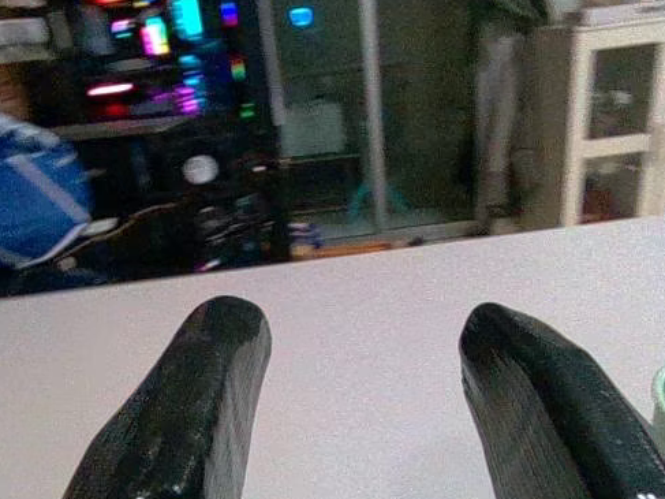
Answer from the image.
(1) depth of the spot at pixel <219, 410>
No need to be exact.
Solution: About 65 mm from the camera.
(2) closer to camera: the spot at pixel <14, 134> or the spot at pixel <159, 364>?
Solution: It looks like the spot at pixel <159, 364> is nearer.
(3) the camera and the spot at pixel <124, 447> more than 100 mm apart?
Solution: nope
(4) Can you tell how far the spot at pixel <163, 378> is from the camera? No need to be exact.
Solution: It's 68 mm away.
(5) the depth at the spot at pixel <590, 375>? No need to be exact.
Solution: The spot at pixel <590, 375> sits about 69 mm away.
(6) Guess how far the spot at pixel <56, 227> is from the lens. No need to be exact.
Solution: I'd say 738 mm.
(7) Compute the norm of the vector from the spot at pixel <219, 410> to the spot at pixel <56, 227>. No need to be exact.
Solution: It comes to 764 mm.
